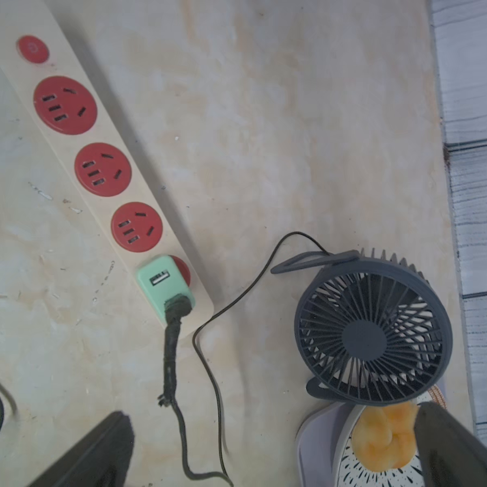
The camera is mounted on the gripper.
Q1. how much distance between gripper fingers and the dark blue-grey desk fan near <373, 325>
Give it in mm. Digits only.
A1. 164

Q2. How much reach is still needed along the approach axis to get level with the mint-green adapter near <164, 284>? Give it in mm. Digits only.
A2. 91

Q3. Within 44 millimeters, is the end effector aimed at the mint-green adapter near <164, 284>?
A3. No.

